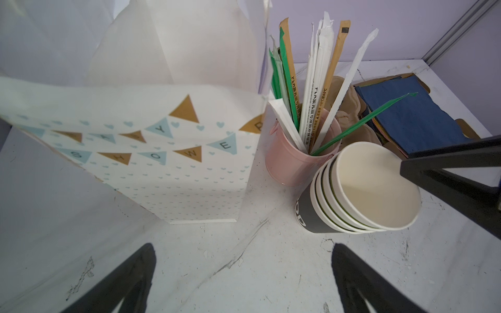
vertical end effector jog to the paper bag seen at column 162, row 149 in wrist frame: 4.8 centimetres up.
fingertip-to-paper bag seen at column 162, row 149 lateral offset: 4.5 centimetres to the left.
